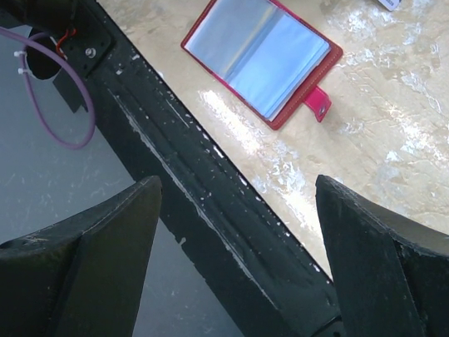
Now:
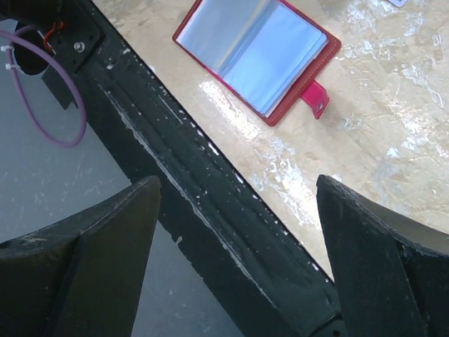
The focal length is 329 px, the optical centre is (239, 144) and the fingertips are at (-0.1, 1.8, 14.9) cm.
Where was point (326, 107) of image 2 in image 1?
[328, 111]
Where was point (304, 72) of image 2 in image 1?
[307, 78]
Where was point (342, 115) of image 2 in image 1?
[343, 119]
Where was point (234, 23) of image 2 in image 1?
[241, 31]
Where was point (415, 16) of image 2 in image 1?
[413, 26]
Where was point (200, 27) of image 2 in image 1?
[208, 34]
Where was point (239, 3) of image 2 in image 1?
[246, 12]
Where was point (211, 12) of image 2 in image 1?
[219, 20]
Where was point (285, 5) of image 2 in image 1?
[290, 14]
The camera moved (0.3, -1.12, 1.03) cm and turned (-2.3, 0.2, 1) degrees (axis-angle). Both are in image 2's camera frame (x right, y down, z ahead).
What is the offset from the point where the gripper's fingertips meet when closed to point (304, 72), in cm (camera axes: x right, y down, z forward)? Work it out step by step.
Match in image 1: (307, 78)
Lens distortion: small
Without the rotation = (307, 78) rotated by (2.3, -0.2, -1) degrees = (305, 63)
Disparity in y = 63 − 72 = -9 px, too small to triangulate
Depth ≈ 30.9 cm
Right of the camera = (x − centre x) × depth ÷ focal length = (304 − 239) × 30.9 ÷ 329 = 6.1 cm
Down from the camera = (y − centre y) × depth ÷ focal length = (72 − 144) × 30.9 ÷ 329 = -6.8 cm
Offset = (right, down, depth) − fingertips = (6.1, -6.8, 30.9) − (-0.1, 1.8, 14.9) = (6.2, -8.6, 16.0) cm
Is that point where the fingertips would close? no
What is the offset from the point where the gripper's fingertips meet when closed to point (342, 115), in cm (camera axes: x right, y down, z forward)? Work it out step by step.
Match in image 1: (343, 119)
Lens distortion: small
Without the rotation = (343, 119) rotated by (2.3, -0.2, -1) degrees = (342, 104)
Disparity in y = 104 − 115 = -11 px
Pixels from centre = 104 − 144 = -40 px
Depth = (focal length × move down − pixels from centre × move ahead) ÷ disparity = (329 × (-1.12) − (-40) × 1.03) ÷ (-11) = (-368.48 − (-41.2)) ÷ (-11) = -327.28 ÷ (-11) = 29.8 cm
Right of the camera = (x − centre x) × depth ÷ focal length = (342 − 239) × 29.8 ÷ 329 = 9.3 cm
Down from the camera = (y − centre y) × depth ÷ focal length = (115 − 144) × 29.8 ÷ 329 = -2.6 cm
Offset = (right, down, depth) − fingertips = (9.3, -2.6, 29.8) − (-0.1, 1.8, 14.9) = (9.4, -4.4, 14.9) cm
Is that point where the fingertips would close? no
